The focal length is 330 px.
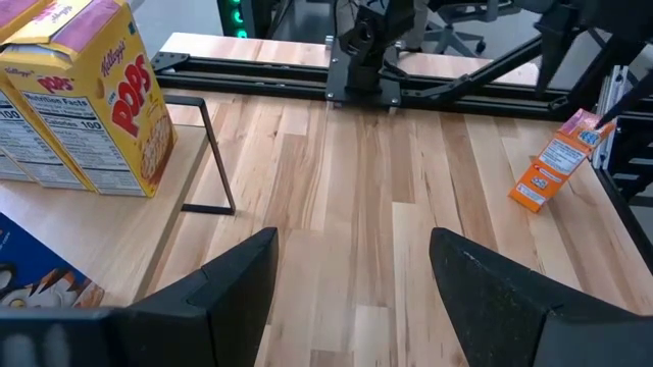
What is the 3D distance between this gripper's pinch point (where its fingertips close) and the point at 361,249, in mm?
303

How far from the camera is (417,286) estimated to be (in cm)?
37.8

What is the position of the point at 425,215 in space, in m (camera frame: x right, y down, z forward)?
(0.129, 0.039, 0.439)

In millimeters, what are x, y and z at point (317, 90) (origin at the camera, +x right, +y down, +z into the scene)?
(-19, -165, 569)

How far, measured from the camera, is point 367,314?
0.357 metres

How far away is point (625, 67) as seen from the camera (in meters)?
0.486

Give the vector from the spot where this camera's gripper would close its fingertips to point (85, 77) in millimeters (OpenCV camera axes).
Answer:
(-144, -78, 70)

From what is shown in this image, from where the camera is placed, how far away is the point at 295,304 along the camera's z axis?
361 millimetres

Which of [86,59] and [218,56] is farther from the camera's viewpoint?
[218,56]

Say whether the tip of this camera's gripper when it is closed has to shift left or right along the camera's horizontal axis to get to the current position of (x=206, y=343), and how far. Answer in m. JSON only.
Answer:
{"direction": "left", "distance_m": 0.032}

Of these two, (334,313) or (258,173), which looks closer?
(334,313)

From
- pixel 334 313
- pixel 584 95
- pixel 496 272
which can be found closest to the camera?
pixel 496 272

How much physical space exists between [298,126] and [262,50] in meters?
0.233

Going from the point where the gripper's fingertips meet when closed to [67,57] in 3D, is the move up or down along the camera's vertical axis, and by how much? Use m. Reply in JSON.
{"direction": "up", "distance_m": 0.086}

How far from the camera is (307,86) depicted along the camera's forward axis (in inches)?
22.76

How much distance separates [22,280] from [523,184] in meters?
0.495

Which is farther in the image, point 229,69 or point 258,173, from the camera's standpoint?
point 229,69

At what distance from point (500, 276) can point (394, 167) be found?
42.6cm

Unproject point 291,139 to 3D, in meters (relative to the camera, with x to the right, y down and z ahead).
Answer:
(-0.058, -0.073, 0.517)

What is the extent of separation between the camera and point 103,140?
207 millimetres

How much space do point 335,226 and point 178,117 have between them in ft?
1.053

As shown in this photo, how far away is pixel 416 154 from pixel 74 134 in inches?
16.67

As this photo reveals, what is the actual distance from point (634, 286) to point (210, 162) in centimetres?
56.3

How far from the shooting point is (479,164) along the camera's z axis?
1.646 ft

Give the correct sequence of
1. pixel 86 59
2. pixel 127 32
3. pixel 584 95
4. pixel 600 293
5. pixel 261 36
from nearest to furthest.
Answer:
pixel 86 59 < pixel 127 32 < pixel 600 293 < pixel 584 95 < pixel 261 36

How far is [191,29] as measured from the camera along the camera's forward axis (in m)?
2.395

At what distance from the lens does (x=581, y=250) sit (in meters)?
0.417
